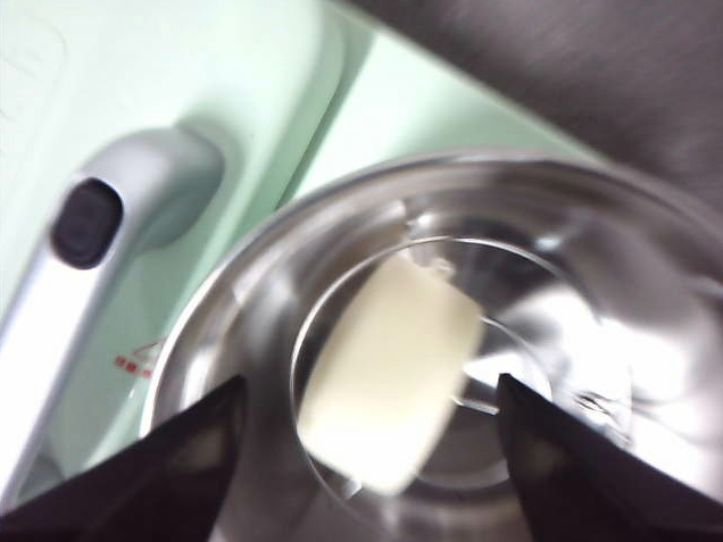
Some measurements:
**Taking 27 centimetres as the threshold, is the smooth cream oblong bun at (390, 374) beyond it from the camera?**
No

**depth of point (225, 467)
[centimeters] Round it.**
11

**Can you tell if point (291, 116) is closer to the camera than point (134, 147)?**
No

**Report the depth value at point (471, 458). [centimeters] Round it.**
18

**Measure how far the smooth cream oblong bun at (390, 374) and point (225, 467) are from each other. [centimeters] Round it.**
4

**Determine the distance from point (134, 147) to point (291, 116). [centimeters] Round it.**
5

